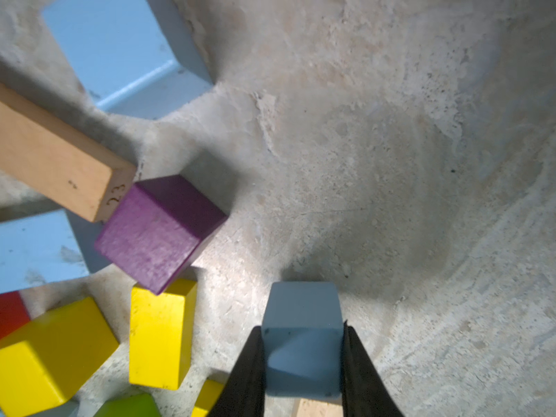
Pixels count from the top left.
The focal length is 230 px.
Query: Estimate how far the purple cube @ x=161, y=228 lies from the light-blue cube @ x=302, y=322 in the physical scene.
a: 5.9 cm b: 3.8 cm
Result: a
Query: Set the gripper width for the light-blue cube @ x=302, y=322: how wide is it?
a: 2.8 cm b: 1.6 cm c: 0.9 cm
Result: a
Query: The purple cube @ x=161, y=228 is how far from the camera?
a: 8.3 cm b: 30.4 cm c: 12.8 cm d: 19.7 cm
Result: a
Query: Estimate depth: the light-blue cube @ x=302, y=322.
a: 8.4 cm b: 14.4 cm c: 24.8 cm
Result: a
